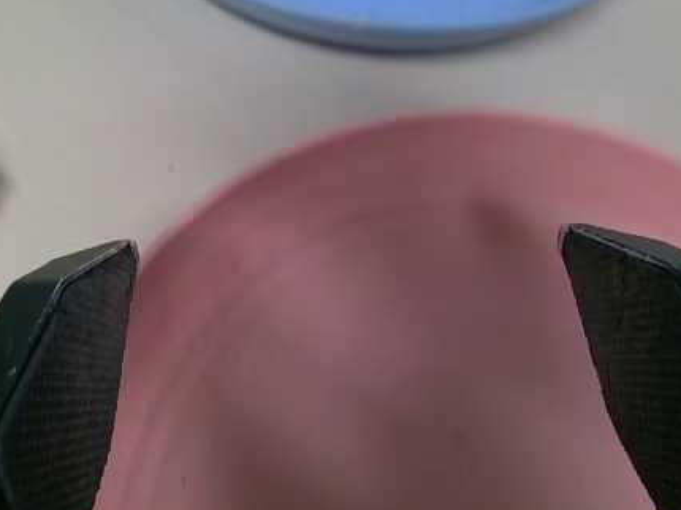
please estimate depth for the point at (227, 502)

0.127 metres.

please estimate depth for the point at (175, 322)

0.129 metres.

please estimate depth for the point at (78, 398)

0.072 metres.

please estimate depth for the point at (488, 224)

0.155 metres.

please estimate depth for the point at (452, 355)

0.146 metres.

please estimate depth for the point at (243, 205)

0.135 metres.

